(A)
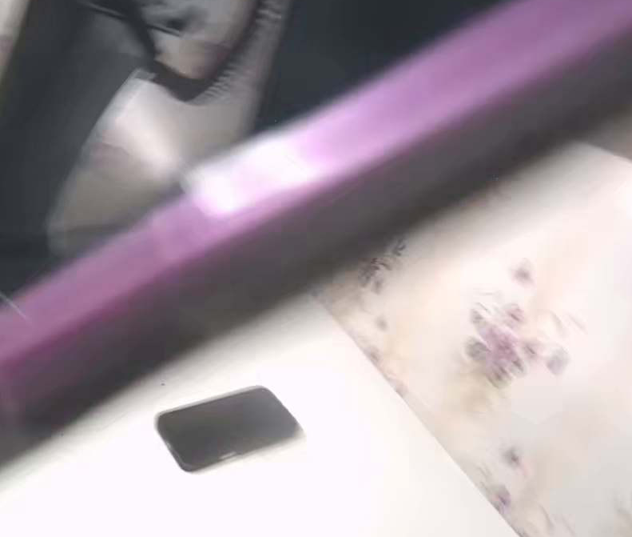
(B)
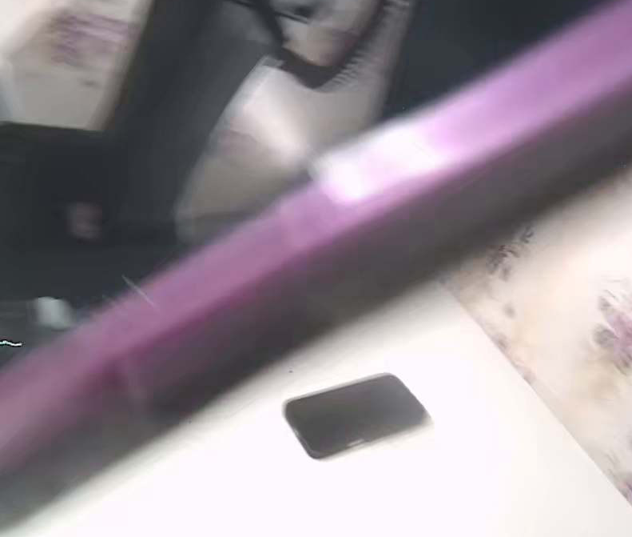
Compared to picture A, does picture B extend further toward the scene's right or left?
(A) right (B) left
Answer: B
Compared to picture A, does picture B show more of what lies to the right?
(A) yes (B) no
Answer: B
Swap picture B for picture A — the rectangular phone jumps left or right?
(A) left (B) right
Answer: A
